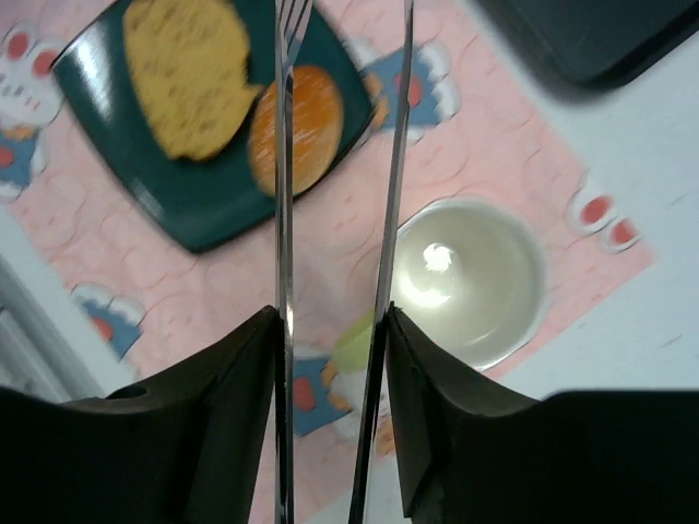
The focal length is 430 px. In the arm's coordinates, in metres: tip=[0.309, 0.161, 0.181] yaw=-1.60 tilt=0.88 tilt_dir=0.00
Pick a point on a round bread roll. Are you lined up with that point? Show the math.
Round bread roll: at (317, 95)
Spot straight below the gripper: (349, 288)
Offset right in the image ≈ -0.020 m
Offset up in the image ≈ 0.122 m
Image right, in the arm's axes = (cos(yaw), sin(yaw)) = (cos(-1.60), sin(-1.60)) = (-0.029, -1.000)
Image up, in the arm's axes = (-sin(yaw), cos(yaw)) = (1.000, -0.029)
Move = offset right × image right + offset up × image up = -0.020 × (-0.029, -1.000) + 0.122 × (1.000, -0.029) = (0.123, 0.016) m
Goal = tip + move = (0.309, 0.161) + (0.123, 0.016) = (0.432, 0.177) m
Distance to move = √(0.123² + 0.016²) = 0.124 m
Lined up (within 0.02 m)? 0.124 ≥ 0.02, so no
